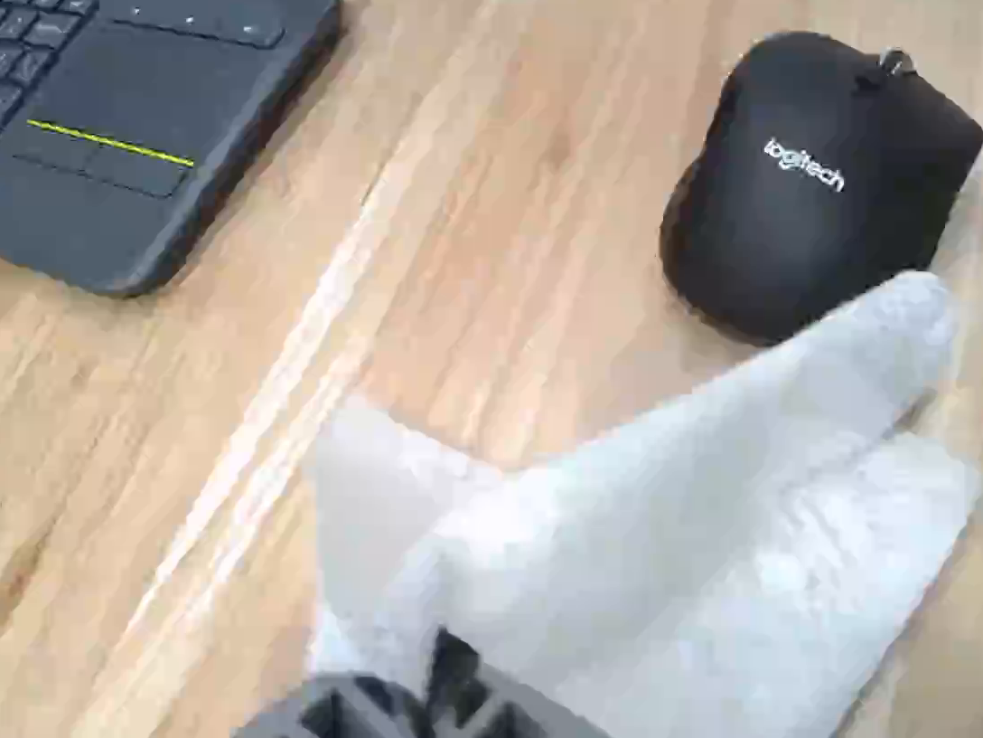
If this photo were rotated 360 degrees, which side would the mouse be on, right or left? right
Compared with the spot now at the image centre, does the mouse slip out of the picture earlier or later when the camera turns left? earlier
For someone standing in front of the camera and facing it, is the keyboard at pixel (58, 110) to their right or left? right
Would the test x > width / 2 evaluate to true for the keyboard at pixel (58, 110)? no
